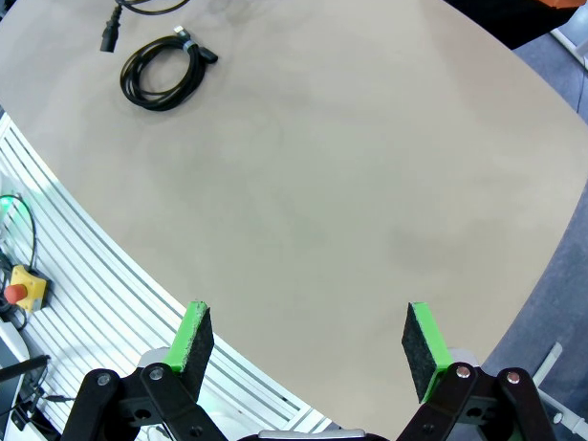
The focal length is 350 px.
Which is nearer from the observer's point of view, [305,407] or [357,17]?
[357,17]

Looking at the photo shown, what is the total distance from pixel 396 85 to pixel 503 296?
1.046 ft

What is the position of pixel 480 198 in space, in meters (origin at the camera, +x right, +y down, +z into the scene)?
(0.245, -0.029, 0.413)

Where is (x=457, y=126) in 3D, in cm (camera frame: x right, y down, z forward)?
(22.0, -12.7, 42.1)

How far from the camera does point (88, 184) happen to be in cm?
45.7

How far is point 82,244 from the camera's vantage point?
0.605m

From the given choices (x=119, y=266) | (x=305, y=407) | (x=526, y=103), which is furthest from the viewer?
(x=119, y=266)

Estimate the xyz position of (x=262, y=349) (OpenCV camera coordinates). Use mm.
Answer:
(-40, 164, 421)

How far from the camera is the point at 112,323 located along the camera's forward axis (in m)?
0.589

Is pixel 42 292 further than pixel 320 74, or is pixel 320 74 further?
pixel 42 292

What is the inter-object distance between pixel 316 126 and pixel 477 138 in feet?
0.723

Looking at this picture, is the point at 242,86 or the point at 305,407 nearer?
the point at 242,86

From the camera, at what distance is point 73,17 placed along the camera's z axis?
0.491 metres

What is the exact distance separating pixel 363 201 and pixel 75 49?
56.0cm

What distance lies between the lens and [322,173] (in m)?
0.431

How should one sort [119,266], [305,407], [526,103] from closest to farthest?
1. [526,103]
2. [305,407]
3. [119,266]

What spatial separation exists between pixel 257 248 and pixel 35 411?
752mm

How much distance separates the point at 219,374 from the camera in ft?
1.852

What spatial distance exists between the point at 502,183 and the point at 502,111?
0.106 meters

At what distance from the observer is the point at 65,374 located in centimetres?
59.5

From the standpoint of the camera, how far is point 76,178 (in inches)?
18.10

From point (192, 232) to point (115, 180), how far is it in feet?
0.481

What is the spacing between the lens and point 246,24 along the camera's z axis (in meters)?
0.456
